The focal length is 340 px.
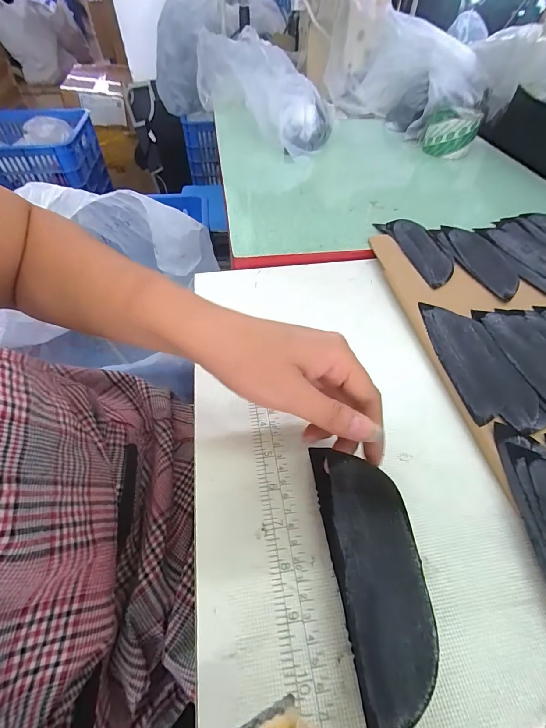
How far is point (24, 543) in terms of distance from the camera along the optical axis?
0.177 metres

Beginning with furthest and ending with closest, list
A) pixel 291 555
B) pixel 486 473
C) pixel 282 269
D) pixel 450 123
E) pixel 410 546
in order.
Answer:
pixel 450 123 → pixel 282 269 → pixel 486 473 → pixel 291 555 → pixel 410 546

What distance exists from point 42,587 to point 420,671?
0.206m

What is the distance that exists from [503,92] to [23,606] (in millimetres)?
1045

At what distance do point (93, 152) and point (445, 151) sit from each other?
1.289m

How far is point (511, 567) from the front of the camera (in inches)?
8.34

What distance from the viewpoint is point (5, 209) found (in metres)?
0.243

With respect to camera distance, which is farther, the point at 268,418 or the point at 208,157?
the point at 208,157

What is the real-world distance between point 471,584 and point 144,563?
229 millimetres

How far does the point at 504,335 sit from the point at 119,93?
1.937 meters

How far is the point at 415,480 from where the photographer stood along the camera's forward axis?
0.814ft

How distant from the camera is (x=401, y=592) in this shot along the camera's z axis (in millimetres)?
181

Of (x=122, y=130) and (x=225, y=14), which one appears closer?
(x=225, y=14)

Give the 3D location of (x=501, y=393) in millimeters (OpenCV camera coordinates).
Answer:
(189, 24, 277)

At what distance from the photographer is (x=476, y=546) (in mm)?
220

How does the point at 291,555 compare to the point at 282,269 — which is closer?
the point at 291,555

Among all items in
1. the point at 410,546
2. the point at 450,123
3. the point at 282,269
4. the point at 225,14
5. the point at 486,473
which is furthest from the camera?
the point at 225,14

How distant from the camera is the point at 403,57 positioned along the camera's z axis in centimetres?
67.0

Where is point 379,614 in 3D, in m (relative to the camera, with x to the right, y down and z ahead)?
(0.056, 0.131, 0.176)

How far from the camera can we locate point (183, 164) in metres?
1.560

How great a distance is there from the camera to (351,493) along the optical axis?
0.212 m

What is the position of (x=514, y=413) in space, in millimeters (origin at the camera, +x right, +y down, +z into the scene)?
(189, 39, 264)

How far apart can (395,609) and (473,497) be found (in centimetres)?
10.6
